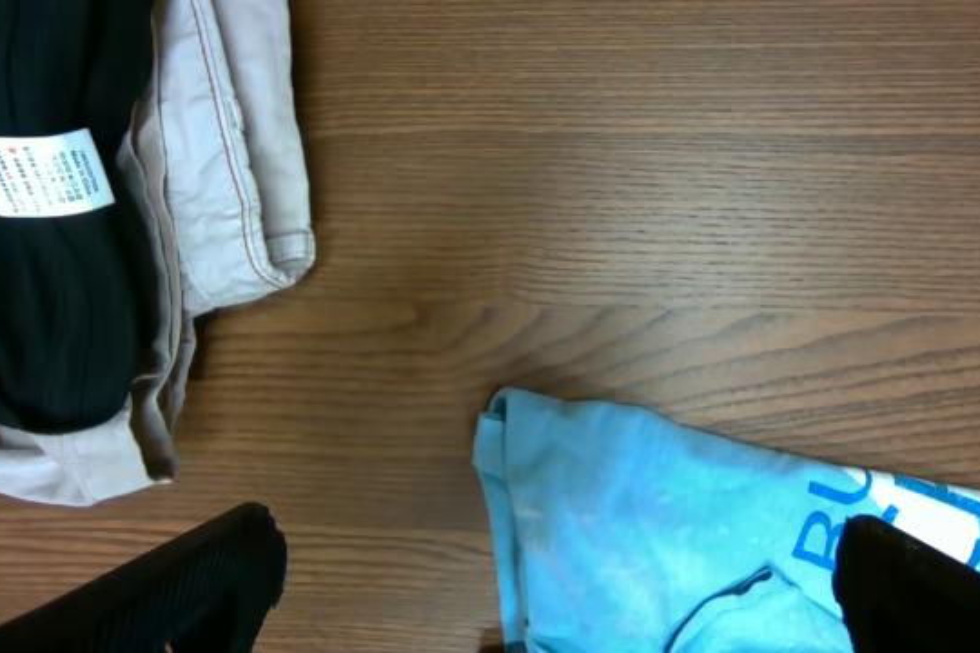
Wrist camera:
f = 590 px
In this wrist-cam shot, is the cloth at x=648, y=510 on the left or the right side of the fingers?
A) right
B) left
A
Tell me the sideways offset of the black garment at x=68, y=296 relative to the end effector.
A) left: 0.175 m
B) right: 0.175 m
A
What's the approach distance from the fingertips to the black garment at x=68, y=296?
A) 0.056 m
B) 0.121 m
B
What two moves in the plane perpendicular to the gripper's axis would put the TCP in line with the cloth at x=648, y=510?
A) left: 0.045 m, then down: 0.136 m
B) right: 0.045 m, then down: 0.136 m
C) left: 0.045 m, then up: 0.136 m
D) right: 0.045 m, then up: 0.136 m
B
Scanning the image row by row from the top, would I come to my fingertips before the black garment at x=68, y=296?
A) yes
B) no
B
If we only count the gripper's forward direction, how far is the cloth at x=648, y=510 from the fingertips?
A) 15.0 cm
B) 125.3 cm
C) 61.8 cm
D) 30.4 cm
A
